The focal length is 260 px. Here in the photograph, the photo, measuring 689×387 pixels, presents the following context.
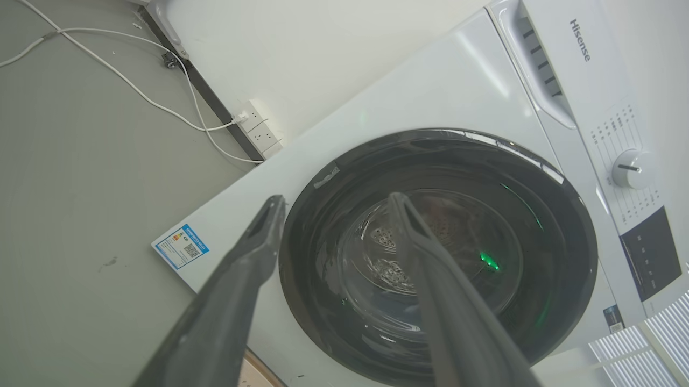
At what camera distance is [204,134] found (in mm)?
914

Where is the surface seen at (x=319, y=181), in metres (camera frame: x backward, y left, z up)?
(-0.417, 0.038, 0.004)

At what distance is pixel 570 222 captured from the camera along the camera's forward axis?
1.242 feet

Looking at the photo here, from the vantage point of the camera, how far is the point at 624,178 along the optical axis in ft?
1.26

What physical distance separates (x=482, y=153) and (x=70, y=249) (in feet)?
2.33

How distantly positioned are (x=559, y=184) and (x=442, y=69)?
0.763 ft

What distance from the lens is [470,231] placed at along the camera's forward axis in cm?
46.3

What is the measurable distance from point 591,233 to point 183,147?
98.0 cm

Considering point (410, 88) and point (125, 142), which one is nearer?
point (410, 88)

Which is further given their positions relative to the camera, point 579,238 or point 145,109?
point 145,109

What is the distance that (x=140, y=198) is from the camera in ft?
2.00

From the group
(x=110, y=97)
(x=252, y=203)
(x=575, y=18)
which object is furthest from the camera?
(x=110, y=97)

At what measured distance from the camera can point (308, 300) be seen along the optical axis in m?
0.49

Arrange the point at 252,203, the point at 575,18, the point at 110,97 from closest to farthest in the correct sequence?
the point at 575,18, the point at 252,203, the point at 110,97

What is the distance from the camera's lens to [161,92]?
843 millimetres

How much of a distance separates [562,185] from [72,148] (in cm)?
91.6

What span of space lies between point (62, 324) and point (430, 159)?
629mm

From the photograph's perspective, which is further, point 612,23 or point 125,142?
point 125,142

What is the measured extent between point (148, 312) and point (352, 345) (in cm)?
40.4

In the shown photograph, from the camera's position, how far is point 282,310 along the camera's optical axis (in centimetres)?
55.8

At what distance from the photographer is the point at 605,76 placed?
35.1cm

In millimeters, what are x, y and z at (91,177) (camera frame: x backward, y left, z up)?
(-546, 540, 16)

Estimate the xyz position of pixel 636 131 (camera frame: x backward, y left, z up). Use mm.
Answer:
(-376, -442, 80)
